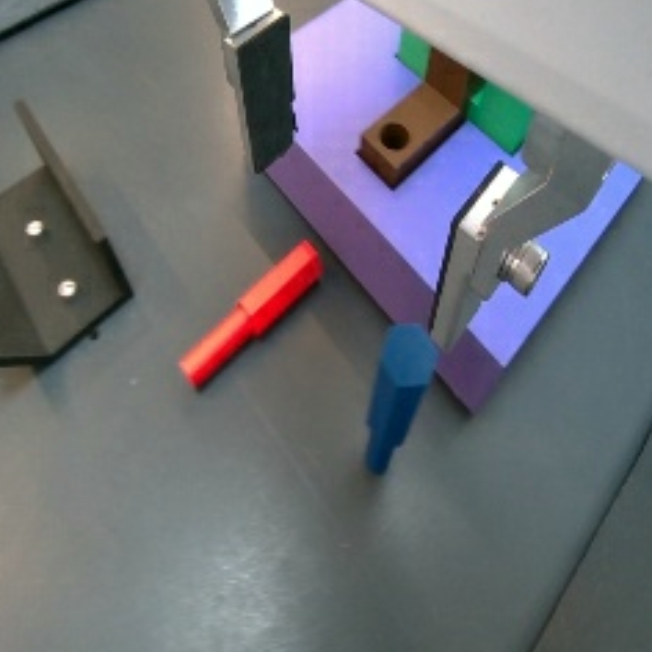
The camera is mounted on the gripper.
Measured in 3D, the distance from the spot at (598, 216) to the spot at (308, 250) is eighteen centimetres.
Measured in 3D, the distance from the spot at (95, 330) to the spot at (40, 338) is three centimetres.
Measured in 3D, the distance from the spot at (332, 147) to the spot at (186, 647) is twenty-three centimetres.
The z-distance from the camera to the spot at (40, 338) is twenty-seven centimetres.
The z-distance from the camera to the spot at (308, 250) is twenty-eight centimetres.
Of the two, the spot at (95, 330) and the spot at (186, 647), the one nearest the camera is the spot at (186, 647).
